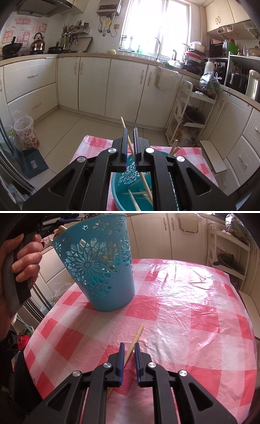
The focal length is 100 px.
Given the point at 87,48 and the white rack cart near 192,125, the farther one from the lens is the point at 87,48.
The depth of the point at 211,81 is 64.3cm.
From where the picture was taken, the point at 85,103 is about 117.7cm away.
